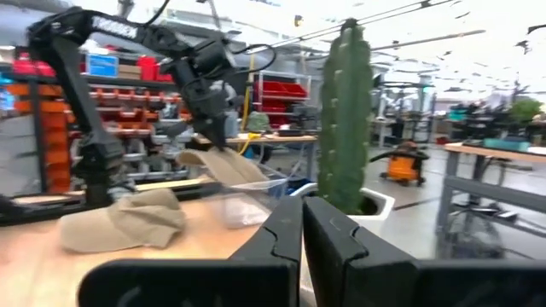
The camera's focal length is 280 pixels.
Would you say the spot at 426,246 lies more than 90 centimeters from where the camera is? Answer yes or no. Yes
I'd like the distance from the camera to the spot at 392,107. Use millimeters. Depth: 5227 millimeters.
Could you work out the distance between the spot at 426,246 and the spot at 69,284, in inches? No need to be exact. 99 inches
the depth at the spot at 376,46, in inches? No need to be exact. Close to 198 inches.
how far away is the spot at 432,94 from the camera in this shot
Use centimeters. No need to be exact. About 497 centimeters.
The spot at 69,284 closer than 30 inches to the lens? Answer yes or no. Yes
